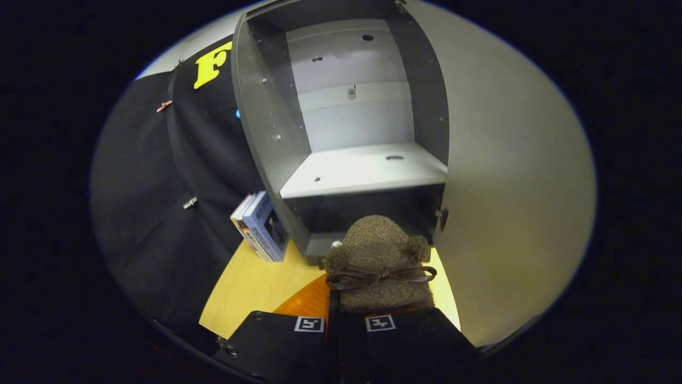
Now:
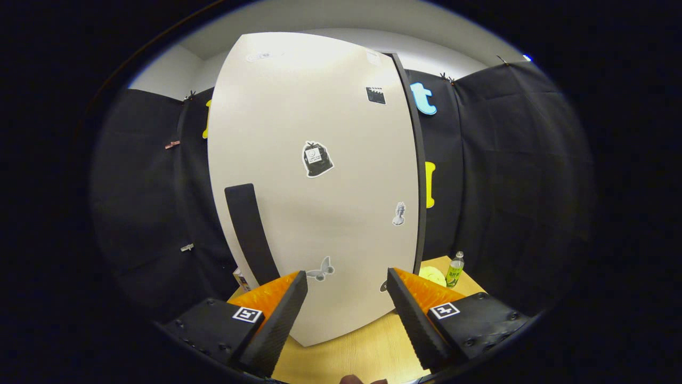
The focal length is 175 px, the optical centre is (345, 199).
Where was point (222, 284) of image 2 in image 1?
[227, 234]
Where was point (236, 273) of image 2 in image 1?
[234, 216]
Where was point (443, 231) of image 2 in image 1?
hidden
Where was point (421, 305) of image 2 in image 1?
on the gripper
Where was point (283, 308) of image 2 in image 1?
on the gripper
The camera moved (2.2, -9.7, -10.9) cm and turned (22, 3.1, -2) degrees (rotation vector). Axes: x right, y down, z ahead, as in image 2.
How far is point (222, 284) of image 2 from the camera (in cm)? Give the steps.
In image 1: (227, 234)
Lens distortion: too large to triangulate
Estimated depth: about 82.1 cm
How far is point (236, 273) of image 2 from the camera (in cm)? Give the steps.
In image 1: (234, 216)
Lens distortion: too large to triangulate
Estimated depth: about 50.5 cm
